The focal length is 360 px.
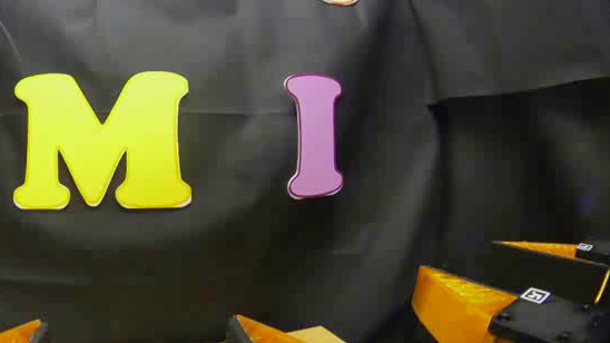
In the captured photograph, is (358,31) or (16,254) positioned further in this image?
(358,31)

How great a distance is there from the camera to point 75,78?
504 millimetres

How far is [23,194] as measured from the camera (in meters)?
0.446

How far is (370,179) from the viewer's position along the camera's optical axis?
0.802 m

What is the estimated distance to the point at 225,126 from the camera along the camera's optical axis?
2.098 ft

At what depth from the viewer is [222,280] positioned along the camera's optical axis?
62.4 centimetres

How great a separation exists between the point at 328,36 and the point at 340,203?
1.372 ft

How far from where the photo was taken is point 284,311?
2.290 feet

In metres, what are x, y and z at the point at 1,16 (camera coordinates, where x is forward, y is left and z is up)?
(0.423, 0.530, 0.360)

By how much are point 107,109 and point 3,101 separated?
196 mm

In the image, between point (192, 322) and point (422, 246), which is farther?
point (422, 246)

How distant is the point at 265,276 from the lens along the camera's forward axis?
0.670 m

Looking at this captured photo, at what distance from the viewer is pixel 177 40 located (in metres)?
0.603

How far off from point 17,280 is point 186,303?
12.60 inches

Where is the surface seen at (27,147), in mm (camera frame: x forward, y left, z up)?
(452, 455, 49)

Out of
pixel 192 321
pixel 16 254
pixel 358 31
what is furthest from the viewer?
pixel 358 31

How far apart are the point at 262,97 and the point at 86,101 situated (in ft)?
1.099

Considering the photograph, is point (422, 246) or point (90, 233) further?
point (422, 246)

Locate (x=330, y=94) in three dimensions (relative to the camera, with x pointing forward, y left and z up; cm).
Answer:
(75.7, -6.3, 18.4)

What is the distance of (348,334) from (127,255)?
573 mm

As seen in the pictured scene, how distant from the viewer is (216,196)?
619mm

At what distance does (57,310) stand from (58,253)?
5.05 inches

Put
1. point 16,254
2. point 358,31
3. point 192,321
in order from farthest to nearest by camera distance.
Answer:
1. point 358,31
2. point 192,321
3. point 16,254
